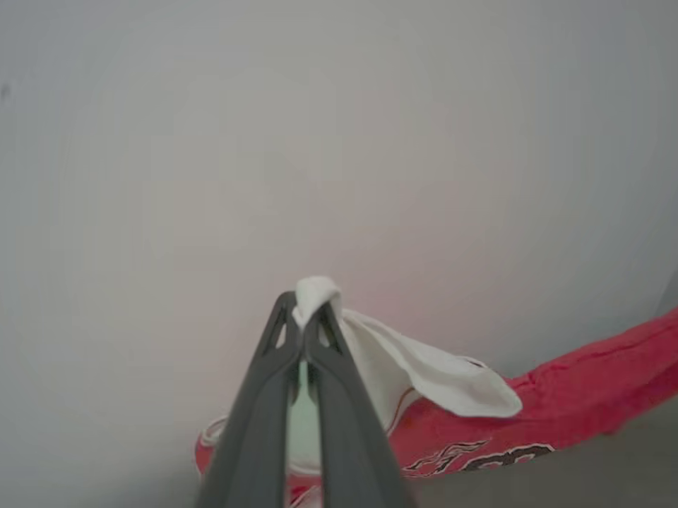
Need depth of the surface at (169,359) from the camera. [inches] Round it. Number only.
13
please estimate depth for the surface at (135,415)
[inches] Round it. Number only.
14
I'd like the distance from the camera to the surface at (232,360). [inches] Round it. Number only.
14
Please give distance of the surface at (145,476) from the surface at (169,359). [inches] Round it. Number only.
6
